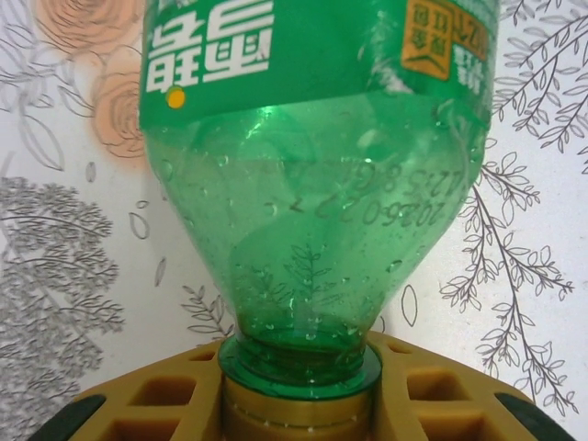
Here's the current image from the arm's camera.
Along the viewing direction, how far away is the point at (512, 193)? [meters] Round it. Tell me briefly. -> From where the picture was taken, the point at (512, 193) is about 0.10 meters away.
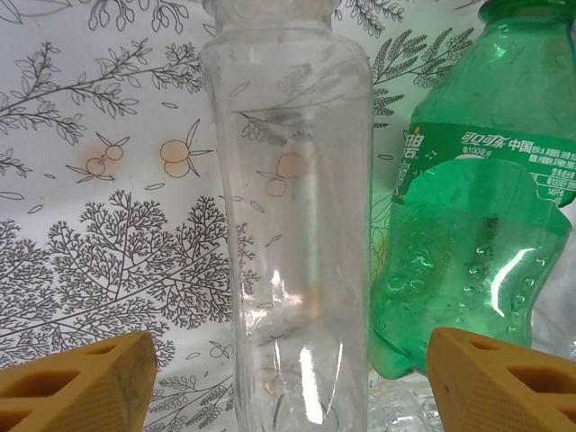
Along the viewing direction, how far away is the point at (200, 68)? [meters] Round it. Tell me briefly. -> From where the picture was taken, the point at (200, 68) is about 0.14 meters away.
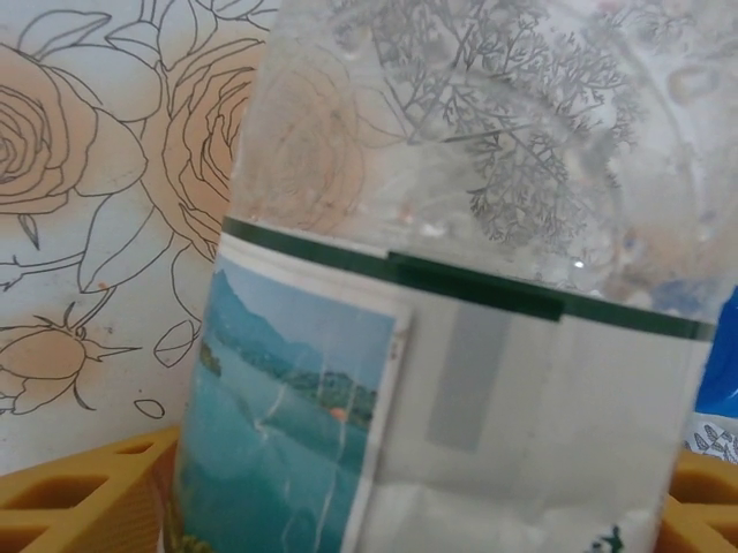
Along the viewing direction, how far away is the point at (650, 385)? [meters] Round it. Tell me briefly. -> From where the picture was taken, the point at (650, 385) is about 0.05 meters away.
